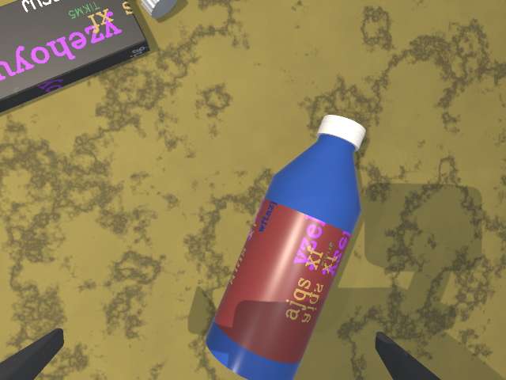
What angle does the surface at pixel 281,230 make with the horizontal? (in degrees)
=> around 40 deg
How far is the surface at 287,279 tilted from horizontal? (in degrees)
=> around 16 deg
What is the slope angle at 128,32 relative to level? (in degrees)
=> around 0 deg
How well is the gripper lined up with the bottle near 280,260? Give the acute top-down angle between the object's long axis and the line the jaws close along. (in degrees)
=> around 68 deg
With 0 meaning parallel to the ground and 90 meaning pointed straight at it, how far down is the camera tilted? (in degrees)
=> around 79 deg
